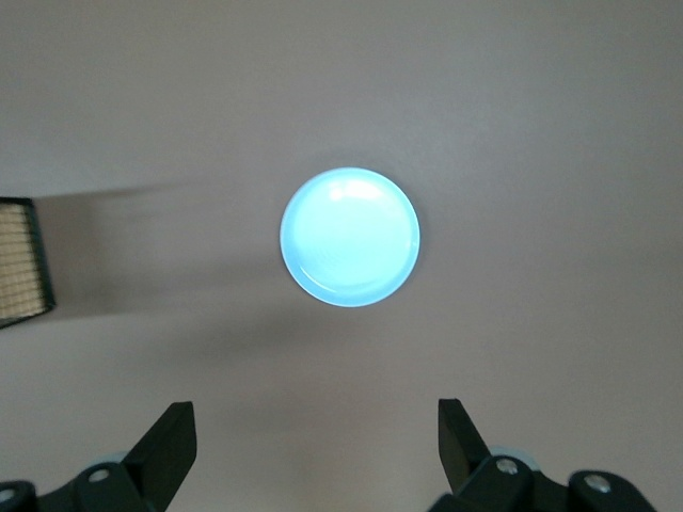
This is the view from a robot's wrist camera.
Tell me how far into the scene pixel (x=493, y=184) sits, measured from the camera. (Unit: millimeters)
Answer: About 562mm
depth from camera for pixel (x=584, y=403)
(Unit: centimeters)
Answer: About 60.4cm
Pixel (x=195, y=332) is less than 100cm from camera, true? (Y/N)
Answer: Y
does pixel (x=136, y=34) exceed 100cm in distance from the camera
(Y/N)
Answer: N
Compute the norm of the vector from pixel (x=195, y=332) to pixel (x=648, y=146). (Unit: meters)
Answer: About 0.677m
